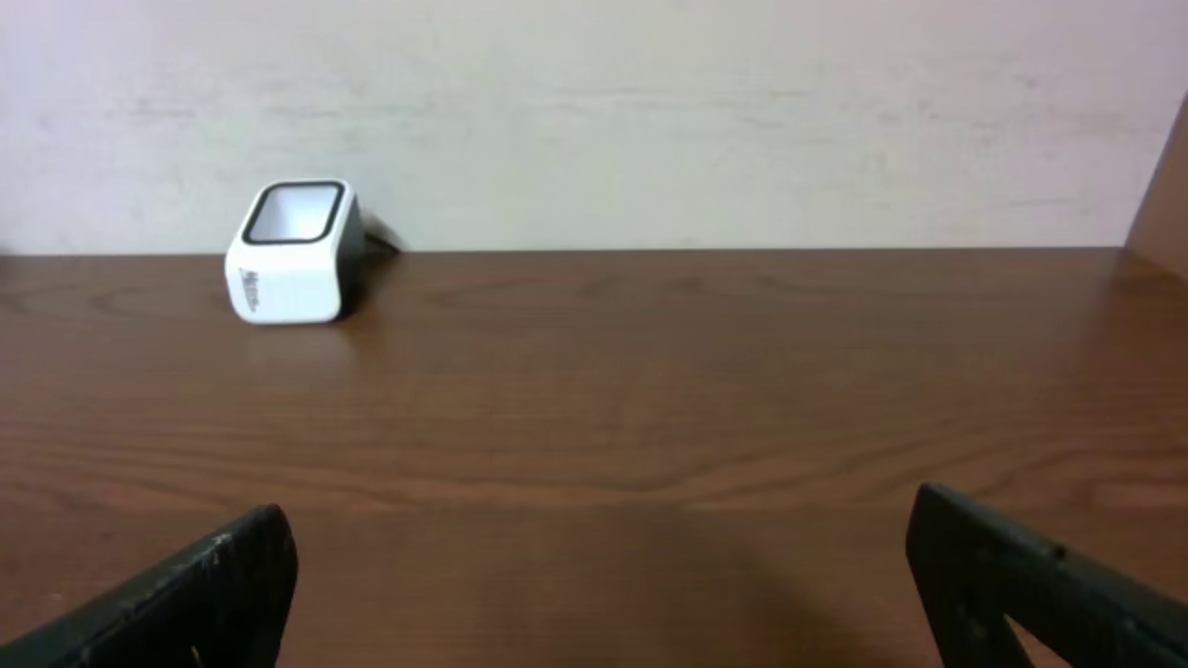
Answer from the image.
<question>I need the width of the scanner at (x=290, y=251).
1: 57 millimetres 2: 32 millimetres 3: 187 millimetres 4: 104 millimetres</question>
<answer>4</answer>
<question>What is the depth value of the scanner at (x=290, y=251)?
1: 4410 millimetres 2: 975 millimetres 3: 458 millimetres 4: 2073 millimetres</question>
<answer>3</answer>
